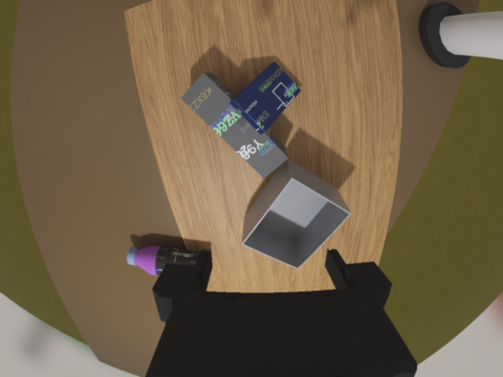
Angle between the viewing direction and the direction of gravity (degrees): 28
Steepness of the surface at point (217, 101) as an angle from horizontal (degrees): 0
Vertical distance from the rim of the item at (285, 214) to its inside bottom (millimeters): 57
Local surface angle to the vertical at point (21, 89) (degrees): 90
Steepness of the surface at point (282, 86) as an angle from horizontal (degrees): 38
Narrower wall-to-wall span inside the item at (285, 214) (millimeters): 83
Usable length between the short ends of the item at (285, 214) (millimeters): 102
